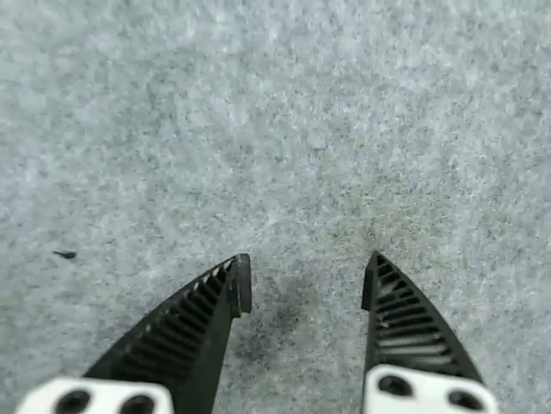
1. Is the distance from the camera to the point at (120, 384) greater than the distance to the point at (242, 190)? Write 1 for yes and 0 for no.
0
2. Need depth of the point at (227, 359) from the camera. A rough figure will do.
I'd estimate 15 centimetres.
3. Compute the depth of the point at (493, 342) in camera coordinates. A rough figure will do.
Around 17 centimetres.
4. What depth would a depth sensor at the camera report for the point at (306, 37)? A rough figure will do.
Around 13 centimetres.
